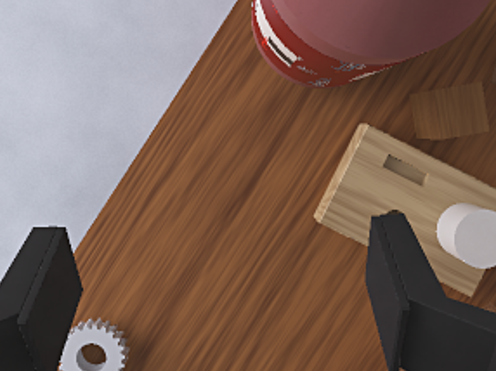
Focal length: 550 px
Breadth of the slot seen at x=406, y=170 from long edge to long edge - 0.7 cm
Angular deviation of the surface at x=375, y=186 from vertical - 90 degrees
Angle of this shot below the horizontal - 84 degrees
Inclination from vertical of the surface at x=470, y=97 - 90 degrees
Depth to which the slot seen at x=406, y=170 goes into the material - 0.4 cm
